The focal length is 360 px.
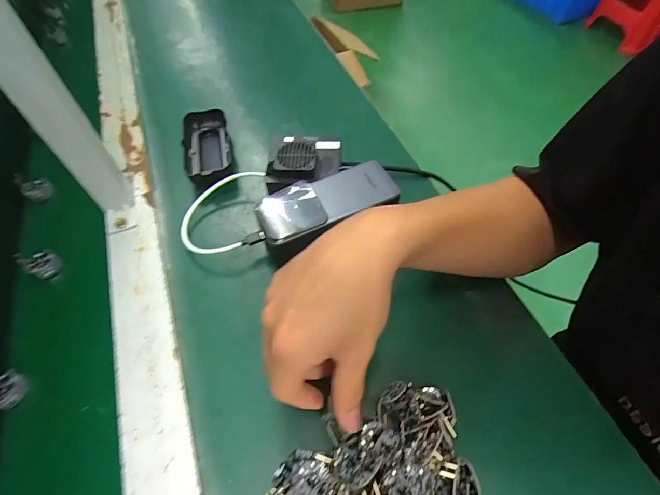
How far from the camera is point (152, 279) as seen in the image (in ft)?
1.127

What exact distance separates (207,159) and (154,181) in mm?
65

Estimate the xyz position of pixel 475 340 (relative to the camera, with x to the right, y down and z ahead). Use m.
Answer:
(0.128, 0.082, 0.320)

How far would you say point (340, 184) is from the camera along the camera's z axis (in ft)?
1.110

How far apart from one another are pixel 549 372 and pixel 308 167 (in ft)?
0.912

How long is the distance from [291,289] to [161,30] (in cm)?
125.5

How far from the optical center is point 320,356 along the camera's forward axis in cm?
21.3

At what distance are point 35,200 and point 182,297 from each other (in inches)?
9.19

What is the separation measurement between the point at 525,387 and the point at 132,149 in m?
0.488

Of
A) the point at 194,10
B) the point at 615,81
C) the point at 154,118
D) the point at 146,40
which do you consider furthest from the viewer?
the point at 146,40

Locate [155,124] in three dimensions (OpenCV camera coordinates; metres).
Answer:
(-0.219, -0.155, 0.457)

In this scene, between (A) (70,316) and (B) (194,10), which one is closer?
(A) (70,316)

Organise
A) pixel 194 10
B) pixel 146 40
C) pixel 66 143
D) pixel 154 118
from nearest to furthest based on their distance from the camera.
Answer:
pixel 66 143 < pixel 154 118 < pixel 194 10 < pixel 146 40

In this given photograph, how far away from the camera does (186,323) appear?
0.321 meters

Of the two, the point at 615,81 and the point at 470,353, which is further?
the point at 470,353

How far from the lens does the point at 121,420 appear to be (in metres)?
0.278

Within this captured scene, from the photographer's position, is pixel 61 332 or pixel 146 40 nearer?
pixel 61 332

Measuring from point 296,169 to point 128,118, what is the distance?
0.272 metres

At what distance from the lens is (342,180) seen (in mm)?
344

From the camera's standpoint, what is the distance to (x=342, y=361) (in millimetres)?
224

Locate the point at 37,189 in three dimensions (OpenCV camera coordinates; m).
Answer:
(-0.333, -0.066, 0.412)

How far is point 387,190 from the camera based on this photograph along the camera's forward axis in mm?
335

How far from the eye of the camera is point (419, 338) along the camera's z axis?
1.072ft
